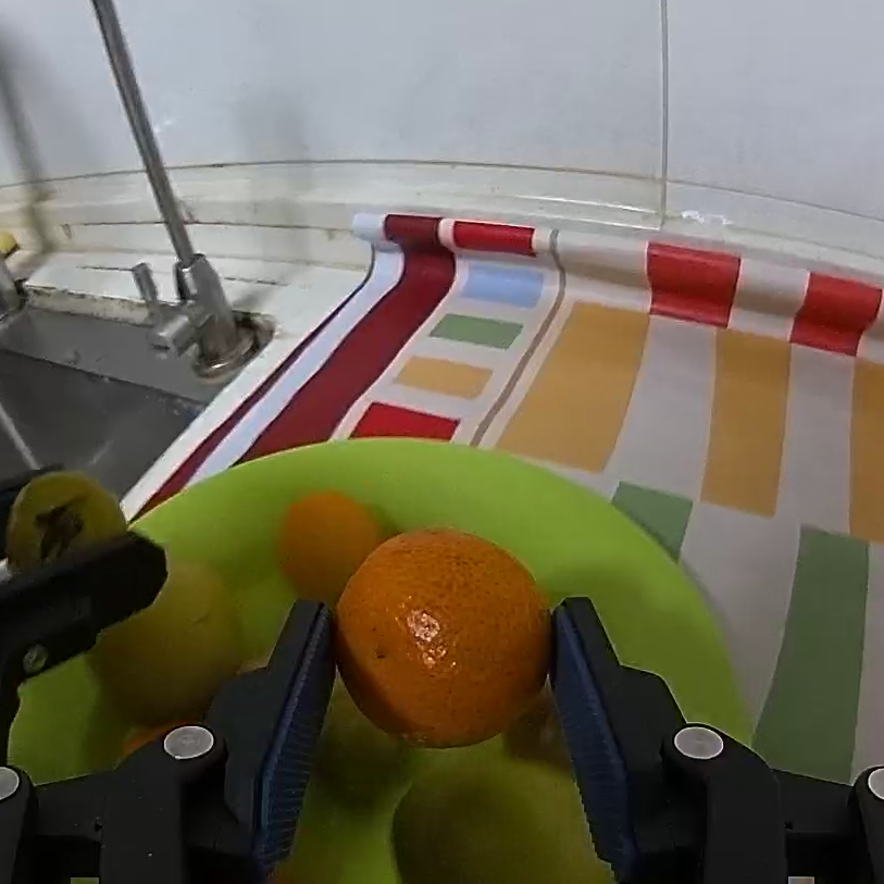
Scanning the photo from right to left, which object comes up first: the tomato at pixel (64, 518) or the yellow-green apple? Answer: the yellow-green apple
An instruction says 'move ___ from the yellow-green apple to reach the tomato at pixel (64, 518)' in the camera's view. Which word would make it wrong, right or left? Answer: right
